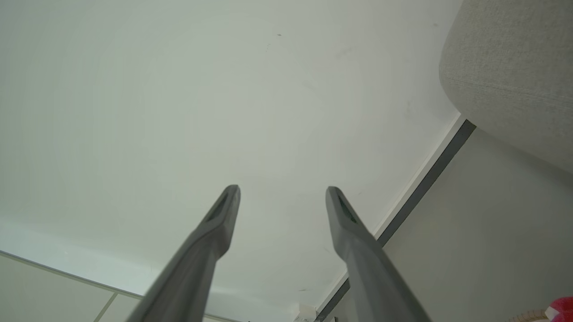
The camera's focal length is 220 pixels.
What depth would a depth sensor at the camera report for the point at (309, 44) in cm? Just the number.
51.4

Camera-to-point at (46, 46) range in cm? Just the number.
52.7

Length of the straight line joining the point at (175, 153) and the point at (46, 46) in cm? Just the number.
41.7

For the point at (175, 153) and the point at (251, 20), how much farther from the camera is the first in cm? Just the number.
17.6

